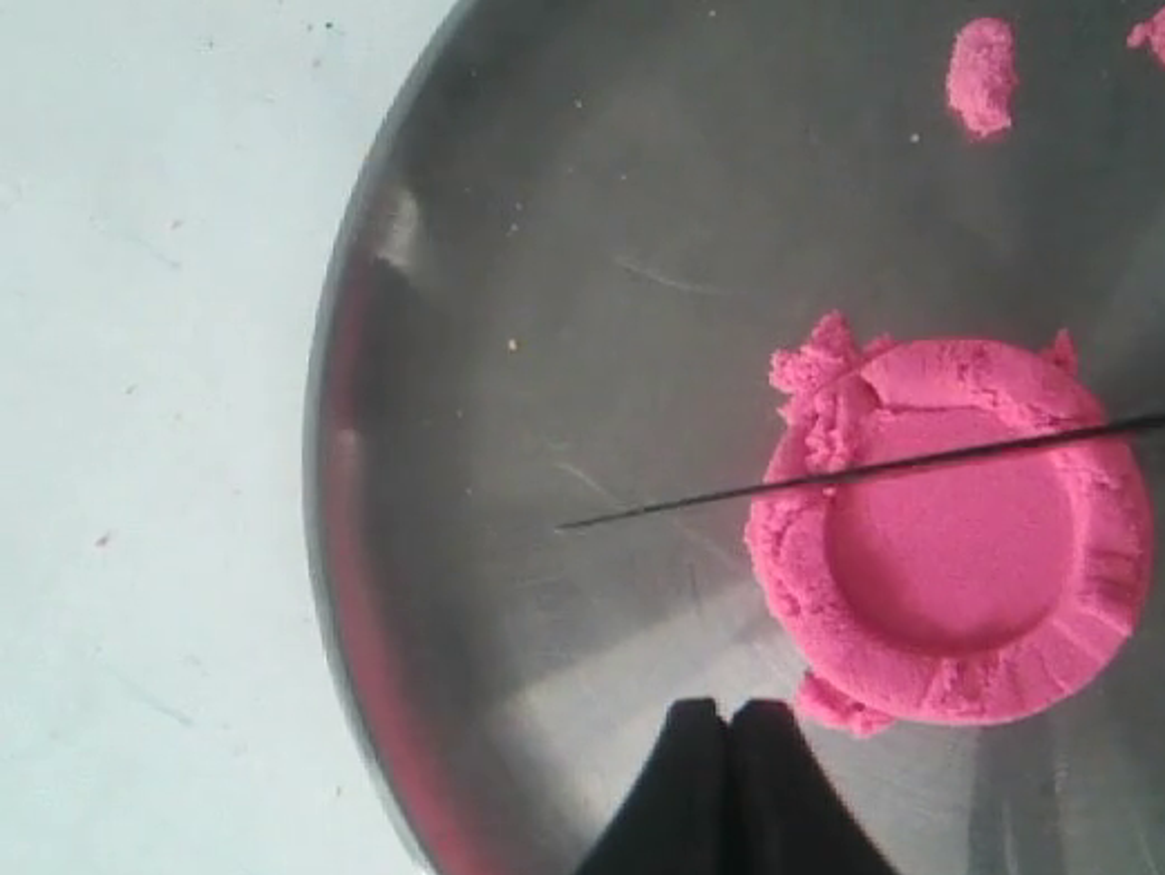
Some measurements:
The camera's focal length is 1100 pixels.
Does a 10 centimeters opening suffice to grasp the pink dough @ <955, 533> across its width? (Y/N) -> Y
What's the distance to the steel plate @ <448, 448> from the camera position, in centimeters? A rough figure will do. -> 21 centimeters or so.
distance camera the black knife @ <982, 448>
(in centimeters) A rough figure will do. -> 18 centimeters.
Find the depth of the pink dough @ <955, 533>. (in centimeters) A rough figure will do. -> 18 centimeters, roughly.
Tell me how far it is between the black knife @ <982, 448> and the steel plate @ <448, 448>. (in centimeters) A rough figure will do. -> Straight line: 10 centimeters.
